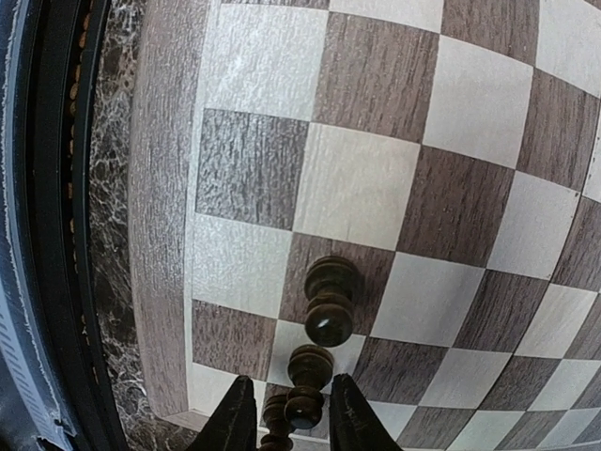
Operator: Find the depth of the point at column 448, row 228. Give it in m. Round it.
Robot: 0.08
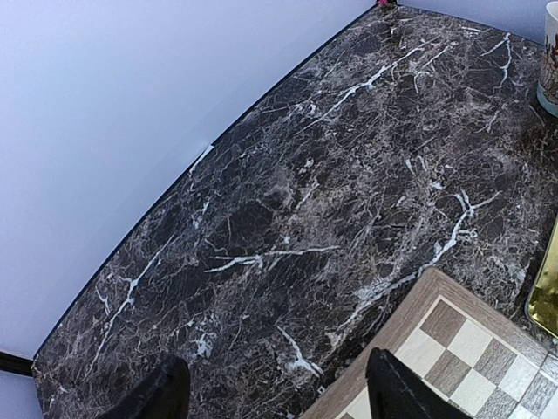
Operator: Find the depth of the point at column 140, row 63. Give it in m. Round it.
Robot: 0.37
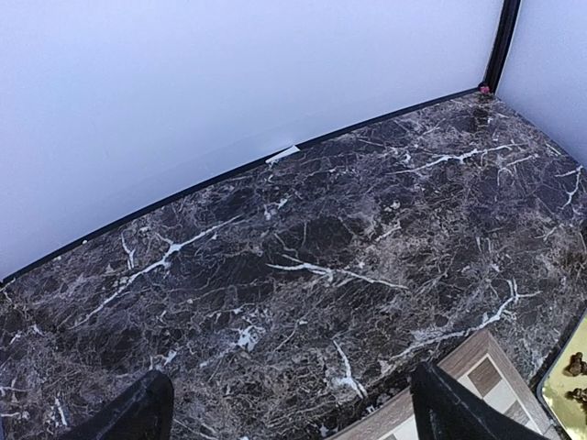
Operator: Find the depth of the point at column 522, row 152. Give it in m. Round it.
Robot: 0.47
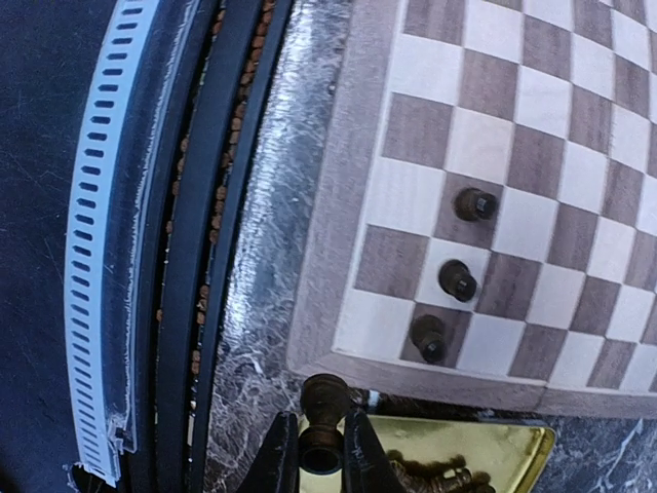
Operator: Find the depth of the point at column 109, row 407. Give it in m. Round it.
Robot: 0.22
